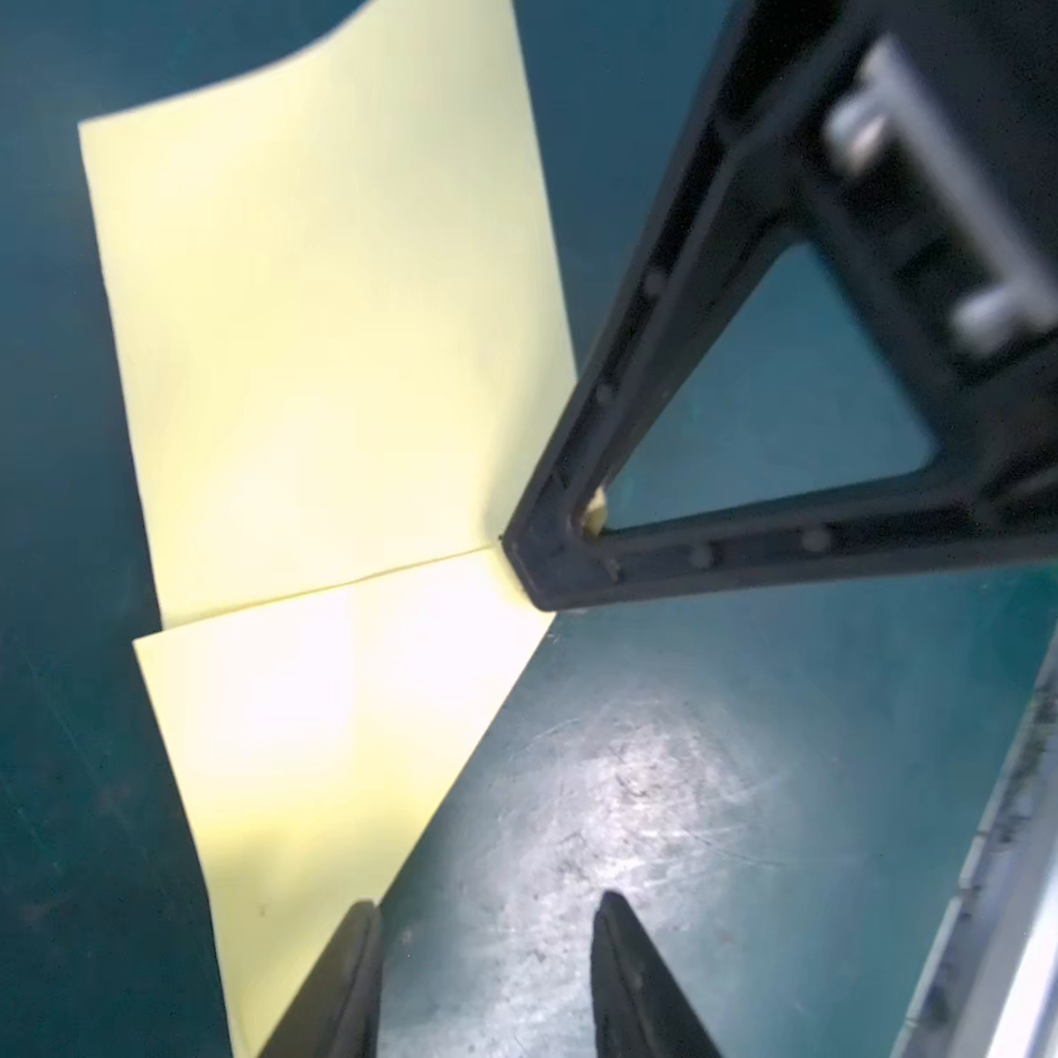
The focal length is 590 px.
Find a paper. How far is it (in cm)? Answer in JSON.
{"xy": [329, 244], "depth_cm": 16.4}
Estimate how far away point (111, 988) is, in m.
0.127
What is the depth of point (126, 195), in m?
0.159
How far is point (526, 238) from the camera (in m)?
0.174
